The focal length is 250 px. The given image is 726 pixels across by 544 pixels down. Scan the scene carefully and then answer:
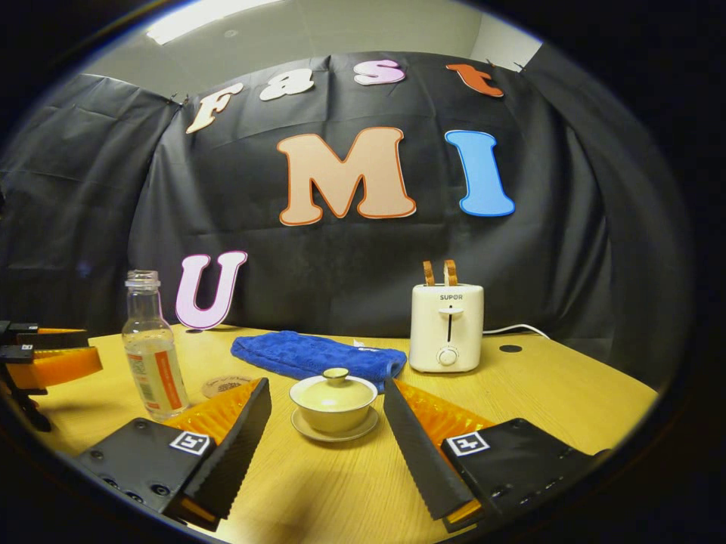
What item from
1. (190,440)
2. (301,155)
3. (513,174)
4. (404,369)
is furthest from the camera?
(301,155)

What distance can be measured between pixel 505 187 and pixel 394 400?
689mm

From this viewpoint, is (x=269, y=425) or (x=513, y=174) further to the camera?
(x=513, y=174)

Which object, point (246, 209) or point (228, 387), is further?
point (246, 209)

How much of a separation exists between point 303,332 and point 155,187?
100.2 centimetres

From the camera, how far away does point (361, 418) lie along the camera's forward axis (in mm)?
205

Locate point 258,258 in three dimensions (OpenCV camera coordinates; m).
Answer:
(-0.329, -0.049, 0.714)

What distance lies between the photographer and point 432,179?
0.615 metres

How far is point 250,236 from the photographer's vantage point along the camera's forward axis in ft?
2.334

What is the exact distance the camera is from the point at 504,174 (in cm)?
56.5

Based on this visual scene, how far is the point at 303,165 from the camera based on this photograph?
661mm

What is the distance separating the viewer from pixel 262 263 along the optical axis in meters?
0.713

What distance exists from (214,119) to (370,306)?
116.5 cm

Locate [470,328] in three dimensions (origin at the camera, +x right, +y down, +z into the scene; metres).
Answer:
(0.179, 0.102, 0.362)

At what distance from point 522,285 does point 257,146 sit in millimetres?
976

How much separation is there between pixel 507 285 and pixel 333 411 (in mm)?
576

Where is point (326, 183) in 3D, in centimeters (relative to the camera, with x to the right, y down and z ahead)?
(-10.0, -29.4, 65.5)

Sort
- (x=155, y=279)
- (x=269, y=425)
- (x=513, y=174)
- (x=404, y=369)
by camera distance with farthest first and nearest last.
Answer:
(x=513, y=174), (x=404, y=369), (x=269, y=425), (x=155, y=279)

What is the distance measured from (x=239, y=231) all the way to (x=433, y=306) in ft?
2.156

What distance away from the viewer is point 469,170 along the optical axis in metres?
0.588

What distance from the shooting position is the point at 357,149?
2.103ft

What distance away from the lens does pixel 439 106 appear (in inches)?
23.88

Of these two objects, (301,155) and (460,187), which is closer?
(460,187)
